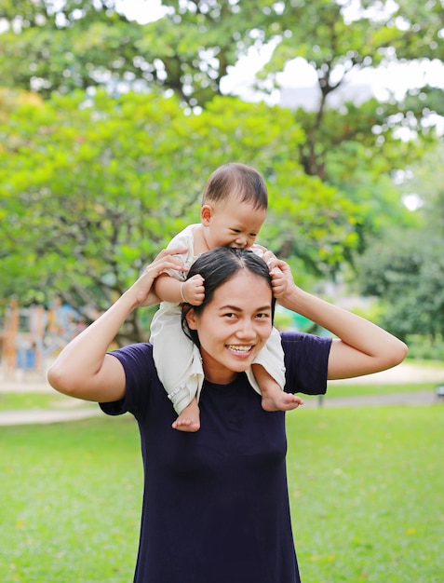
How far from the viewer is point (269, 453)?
1.98m

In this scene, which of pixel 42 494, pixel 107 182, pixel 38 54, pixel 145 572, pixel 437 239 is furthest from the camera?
pixel 437 239

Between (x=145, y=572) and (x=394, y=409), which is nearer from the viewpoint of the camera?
(x=145, y=572)

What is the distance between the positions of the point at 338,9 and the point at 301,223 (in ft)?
11.2

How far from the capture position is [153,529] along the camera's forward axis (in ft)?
6.54

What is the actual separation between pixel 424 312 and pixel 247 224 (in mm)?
14038

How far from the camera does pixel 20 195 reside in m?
9.49

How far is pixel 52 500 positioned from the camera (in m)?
7.58

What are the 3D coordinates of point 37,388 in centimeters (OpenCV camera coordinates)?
(-412, 217, 1775)

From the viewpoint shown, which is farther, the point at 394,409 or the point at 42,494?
the point at 394,409

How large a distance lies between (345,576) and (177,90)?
29.8ft

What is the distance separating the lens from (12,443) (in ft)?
35.1

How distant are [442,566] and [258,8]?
27.1 ft

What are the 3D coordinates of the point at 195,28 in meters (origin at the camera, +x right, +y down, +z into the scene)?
(-0.38, -3.75, 11.32)

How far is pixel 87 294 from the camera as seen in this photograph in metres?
11.2

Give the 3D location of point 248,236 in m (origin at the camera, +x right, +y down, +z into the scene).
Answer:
(0.08, -0.18, 2.54)

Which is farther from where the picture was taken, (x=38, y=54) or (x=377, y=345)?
(x=38, y=54)

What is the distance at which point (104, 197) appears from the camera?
9609 millimetres

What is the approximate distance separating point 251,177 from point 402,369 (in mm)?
22923

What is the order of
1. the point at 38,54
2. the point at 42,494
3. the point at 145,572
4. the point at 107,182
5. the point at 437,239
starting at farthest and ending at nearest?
the point at 437,239, the point at 38,54, the point at 107,182, the point at 42,494, the point at 145,572

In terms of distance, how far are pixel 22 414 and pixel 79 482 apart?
6343mm

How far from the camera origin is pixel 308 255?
1332 cm

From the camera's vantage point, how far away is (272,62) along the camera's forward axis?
10281 millimetres
